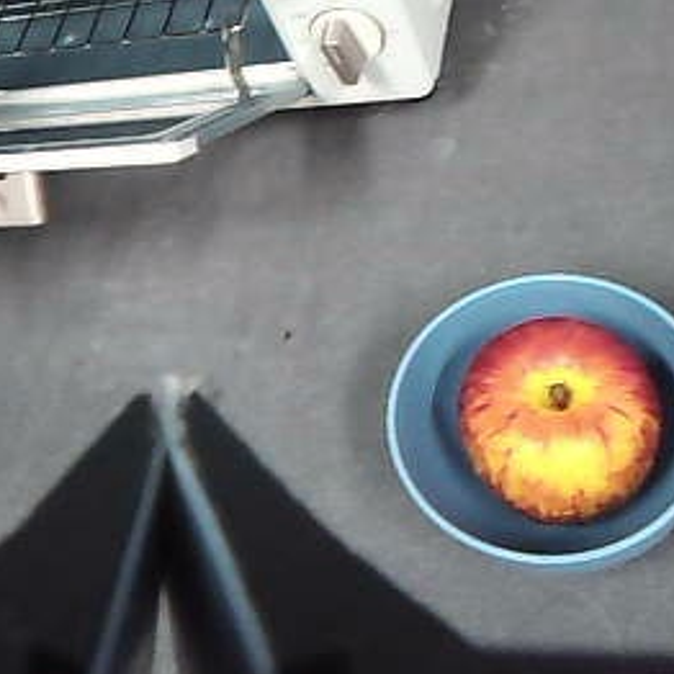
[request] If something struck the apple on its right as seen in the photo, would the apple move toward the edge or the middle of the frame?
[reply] the middle
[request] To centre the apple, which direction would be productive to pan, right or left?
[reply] right
